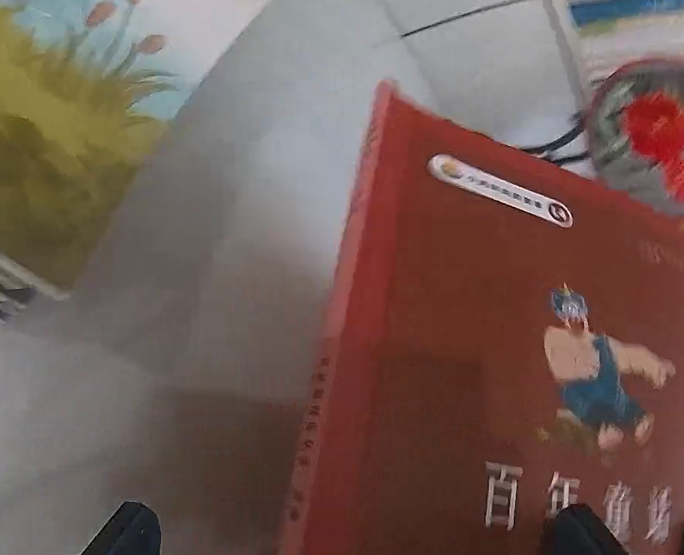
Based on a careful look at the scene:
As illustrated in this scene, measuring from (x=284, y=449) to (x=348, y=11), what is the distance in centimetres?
37.6

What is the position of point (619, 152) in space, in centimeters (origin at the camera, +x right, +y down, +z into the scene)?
(31.3, -15.8, 46.5)

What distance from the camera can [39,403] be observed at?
12.0 cm

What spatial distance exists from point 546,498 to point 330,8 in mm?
391

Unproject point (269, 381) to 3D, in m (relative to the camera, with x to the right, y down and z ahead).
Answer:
(-0.034, 0.047, 0.210)

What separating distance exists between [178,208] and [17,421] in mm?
107

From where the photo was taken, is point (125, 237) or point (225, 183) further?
point (225, 183)

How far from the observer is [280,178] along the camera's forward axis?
0.827 ft

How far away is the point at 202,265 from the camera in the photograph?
193 mm

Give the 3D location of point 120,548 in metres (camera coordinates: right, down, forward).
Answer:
(-0.047, 0.054, 0.078)

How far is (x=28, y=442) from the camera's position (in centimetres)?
11.3

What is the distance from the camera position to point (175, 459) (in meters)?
0.157

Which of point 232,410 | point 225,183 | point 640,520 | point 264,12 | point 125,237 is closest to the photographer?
point 640,520

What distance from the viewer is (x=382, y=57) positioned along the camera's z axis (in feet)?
1.410

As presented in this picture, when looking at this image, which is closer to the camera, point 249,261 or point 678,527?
point 678,527

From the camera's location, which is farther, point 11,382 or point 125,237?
point 125,237

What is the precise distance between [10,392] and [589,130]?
55.3cm

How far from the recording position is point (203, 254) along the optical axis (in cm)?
19.4

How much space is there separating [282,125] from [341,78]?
10.9cm

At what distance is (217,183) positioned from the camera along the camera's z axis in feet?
0.693

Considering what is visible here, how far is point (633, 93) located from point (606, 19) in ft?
0.386

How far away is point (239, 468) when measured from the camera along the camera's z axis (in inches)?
7.18

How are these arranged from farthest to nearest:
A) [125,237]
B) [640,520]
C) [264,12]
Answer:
1. [264,12]
2. [125,237]
3. [640,520]
